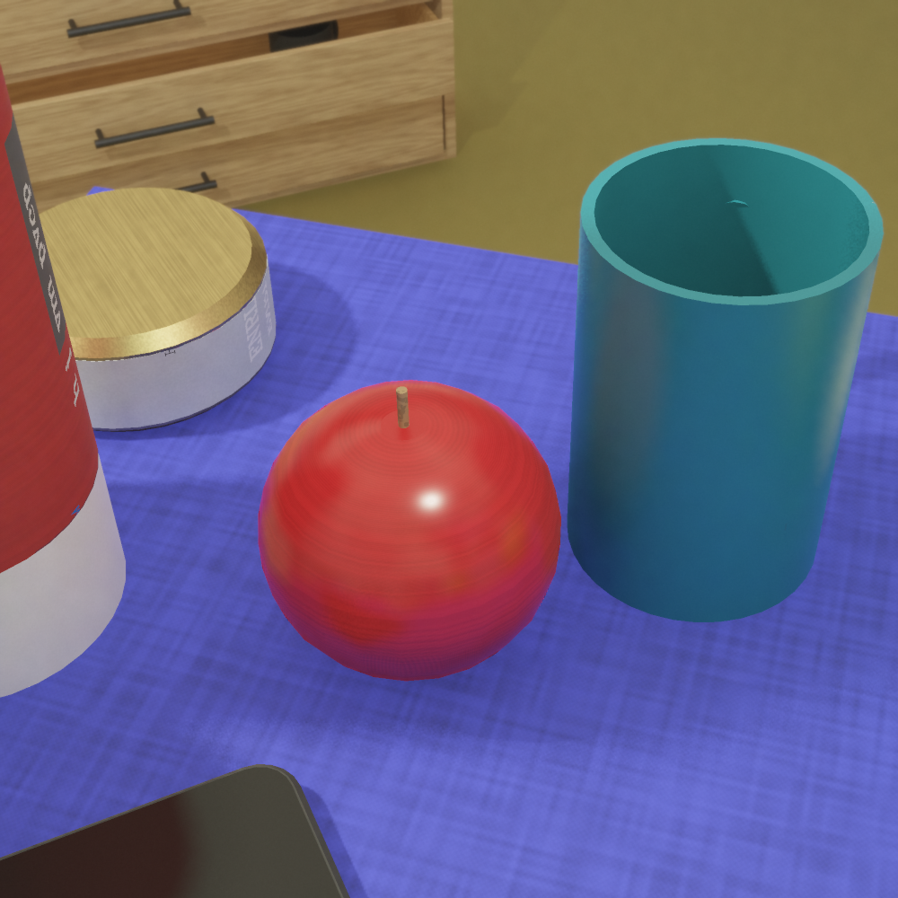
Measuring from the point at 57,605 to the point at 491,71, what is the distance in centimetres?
204.8

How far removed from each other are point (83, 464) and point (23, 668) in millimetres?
53

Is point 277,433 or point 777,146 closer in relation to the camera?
point 777,146

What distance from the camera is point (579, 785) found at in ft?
1.098

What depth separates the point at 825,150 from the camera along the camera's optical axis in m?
2.097

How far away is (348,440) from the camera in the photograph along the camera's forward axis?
0.326 m

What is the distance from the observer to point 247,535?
0.396 meters

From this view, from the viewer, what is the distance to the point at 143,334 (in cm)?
40.6

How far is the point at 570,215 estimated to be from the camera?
1988 mm

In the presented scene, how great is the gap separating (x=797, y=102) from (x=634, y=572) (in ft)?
6.476

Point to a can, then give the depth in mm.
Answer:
[160, 303], 416 mm

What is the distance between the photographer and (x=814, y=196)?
0.346 m

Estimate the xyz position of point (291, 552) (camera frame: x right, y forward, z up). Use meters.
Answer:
(-0.035, 0.325, -0.023)

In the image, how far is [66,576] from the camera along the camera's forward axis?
0.350 metres

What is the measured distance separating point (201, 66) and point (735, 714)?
5.994 feet

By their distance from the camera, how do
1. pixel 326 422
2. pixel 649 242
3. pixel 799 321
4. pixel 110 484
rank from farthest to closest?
pixel 110 484 > pixel 649 242 > pixel 326 422 > pixel 799 321

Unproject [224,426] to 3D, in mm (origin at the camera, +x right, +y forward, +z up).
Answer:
(-66, 430, 7)

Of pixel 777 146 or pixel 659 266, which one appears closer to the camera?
pixel 777 146
